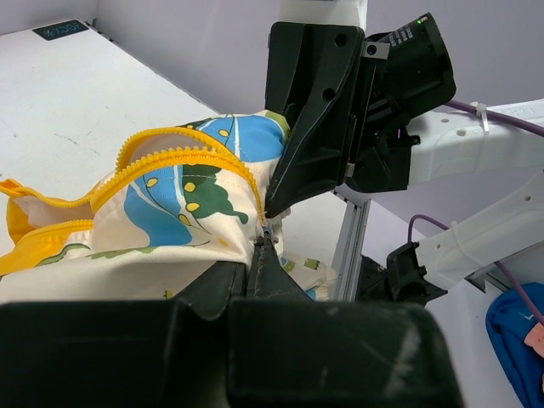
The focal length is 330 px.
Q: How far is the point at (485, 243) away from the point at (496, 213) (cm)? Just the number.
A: 3.9
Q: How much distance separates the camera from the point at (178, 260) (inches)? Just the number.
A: 4.4
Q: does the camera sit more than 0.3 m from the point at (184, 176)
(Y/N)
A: N
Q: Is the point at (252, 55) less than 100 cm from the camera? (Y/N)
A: Y
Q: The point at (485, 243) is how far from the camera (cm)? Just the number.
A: 41.1
